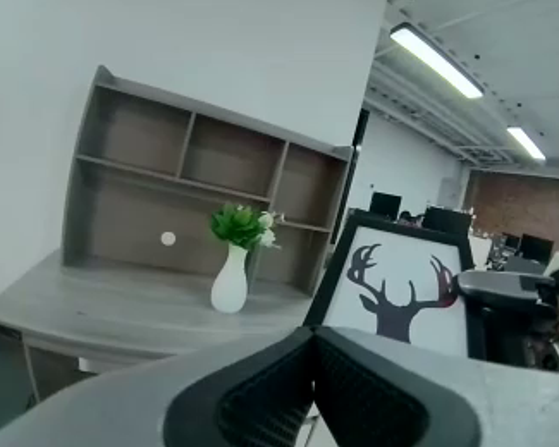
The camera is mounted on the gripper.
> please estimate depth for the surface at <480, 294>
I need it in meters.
0.19 m
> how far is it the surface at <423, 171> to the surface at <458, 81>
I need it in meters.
2.77 m
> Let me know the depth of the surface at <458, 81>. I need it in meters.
1.83 m
